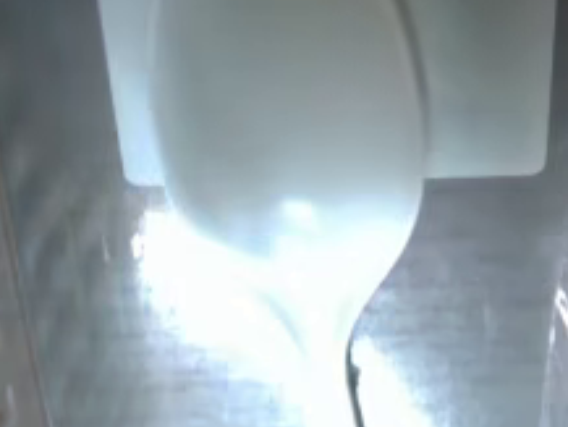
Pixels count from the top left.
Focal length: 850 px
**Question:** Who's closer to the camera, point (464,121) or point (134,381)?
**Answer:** point (464,121)

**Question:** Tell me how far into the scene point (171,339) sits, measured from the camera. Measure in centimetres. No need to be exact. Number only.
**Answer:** 14

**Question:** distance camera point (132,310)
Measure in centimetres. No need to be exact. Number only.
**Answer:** 14

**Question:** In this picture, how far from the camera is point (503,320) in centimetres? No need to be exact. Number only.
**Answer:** 13

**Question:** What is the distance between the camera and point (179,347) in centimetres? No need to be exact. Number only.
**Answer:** 14

